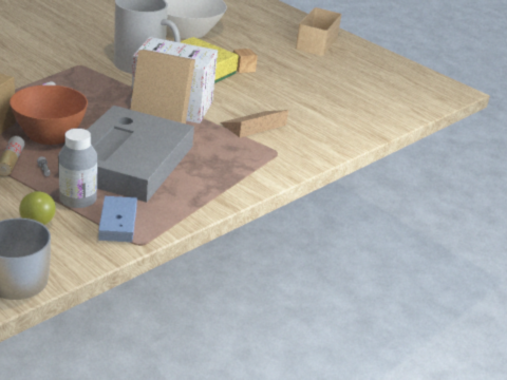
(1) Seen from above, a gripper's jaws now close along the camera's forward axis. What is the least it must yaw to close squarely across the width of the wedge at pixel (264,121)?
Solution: 38°
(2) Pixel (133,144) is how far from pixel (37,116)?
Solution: 0.18 meters
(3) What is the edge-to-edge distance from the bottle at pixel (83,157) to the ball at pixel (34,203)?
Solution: 0.03 meters
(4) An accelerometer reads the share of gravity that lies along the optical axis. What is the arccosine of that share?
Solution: 57°
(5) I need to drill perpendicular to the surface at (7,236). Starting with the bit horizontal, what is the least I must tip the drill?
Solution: 3°
